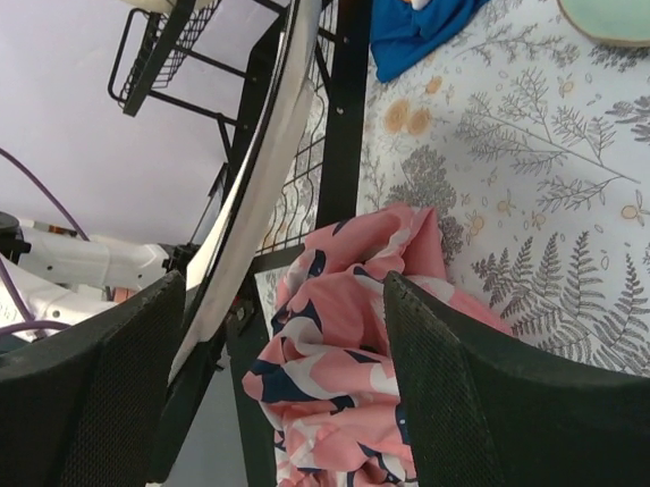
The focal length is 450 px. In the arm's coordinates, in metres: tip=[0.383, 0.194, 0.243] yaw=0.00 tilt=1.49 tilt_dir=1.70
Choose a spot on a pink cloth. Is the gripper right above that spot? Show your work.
Pink cloth: pixel (321, 379)
Going straight down, the gripper lands at: (622, 364)
Offset right in the picture ≈ -0.158 m
Offset up in the picture ≈ 0.008 m, after correcting for the viewing angle (in raw pixels, the point is below the landing spot)
Picture right, in the arm's axes = (cos(yaw), sin(yaw)) = (cos(0.00), sin(0.00)) = (1.000, 0.000)
Picture up, in the arm's axes = (-sin(yaw), cos(yaw)) = (0.000, 1.000)
Move = offset right × picture right + offset up × picture up = -0.158 × (1.000, 0.000) + 0.008 × (0.000, 1.000) = (-0.158, 0.008) m
New position = tip + move = (0.383, 0.194) + (-0.158, 0.008) = (0.225, 0.202) m
Distance to move = √((-0.158)² + 0.008²) = 0.158 m
Lined up (within 0.02 m)? 0.158 ≥ 0.02, so no
